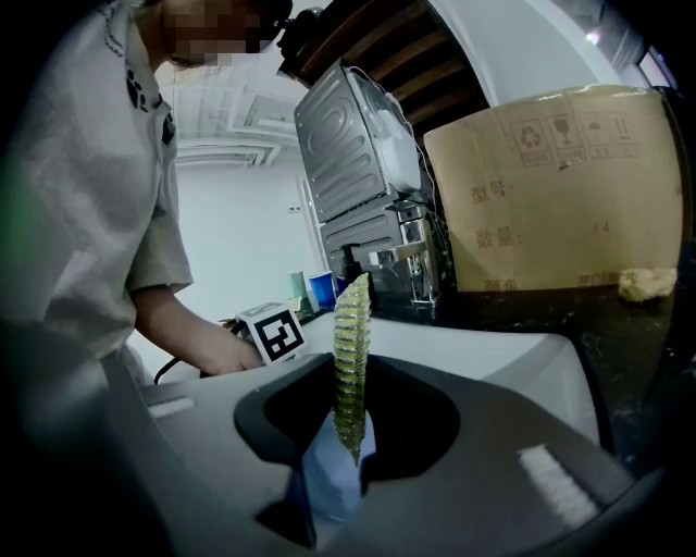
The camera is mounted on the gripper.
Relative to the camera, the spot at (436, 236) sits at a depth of 0.79 metres.
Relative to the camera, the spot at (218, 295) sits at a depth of 1.64 metres.
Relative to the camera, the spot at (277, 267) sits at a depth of 2.16 metres.
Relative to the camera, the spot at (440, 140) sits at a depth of 0.21 metres.
